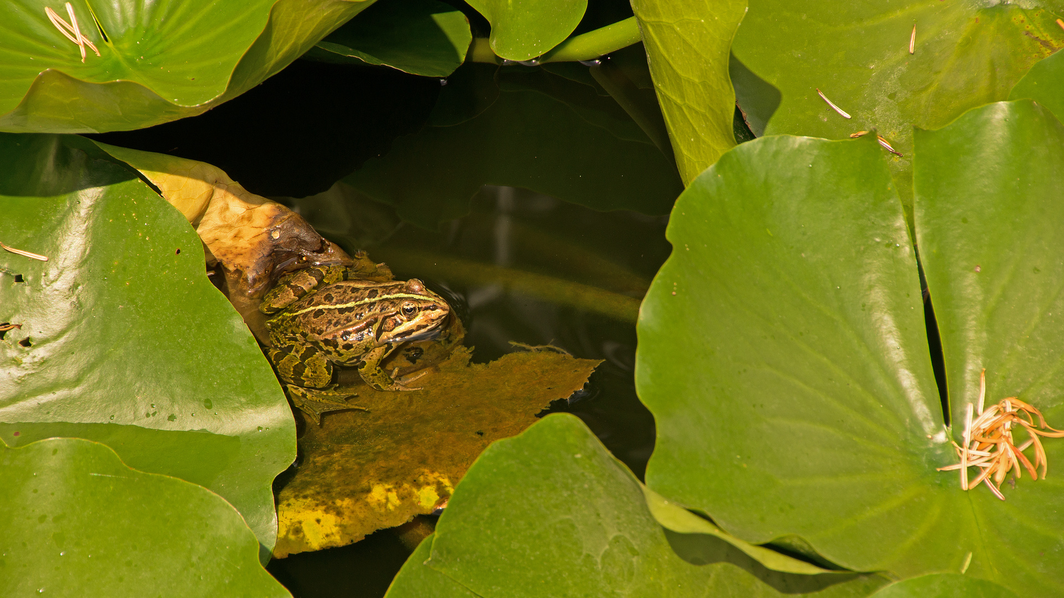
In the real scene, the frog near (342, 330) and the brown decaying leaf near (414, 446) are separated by 7.7 centimeters, point to point.
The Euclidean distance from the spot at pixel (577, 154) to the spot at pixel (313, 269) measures 11.0 centimeters.
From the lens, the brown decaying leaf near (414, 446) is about 20.6 centimeters away.
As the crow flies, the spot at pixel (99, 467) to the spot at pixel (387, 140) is 16.1 centimeters.
